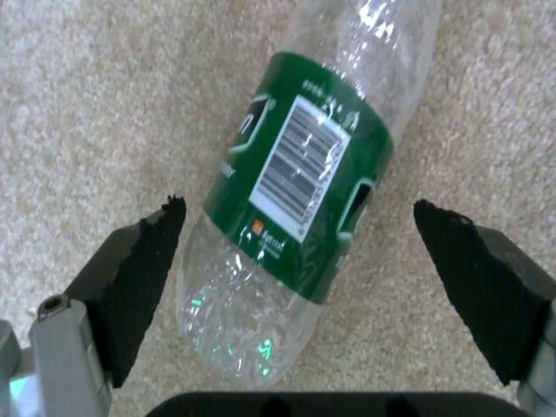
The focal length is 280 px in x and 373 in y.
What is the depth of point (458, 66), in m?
0.15
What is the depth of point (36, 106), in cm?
16.3
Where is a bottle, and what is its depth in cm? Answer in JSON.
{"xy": [336, 97], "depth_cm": 9.5}
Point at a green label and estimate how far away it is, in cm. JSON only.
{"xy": [310, 155], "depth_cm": 9.5}
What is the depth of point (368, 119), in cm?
9.7
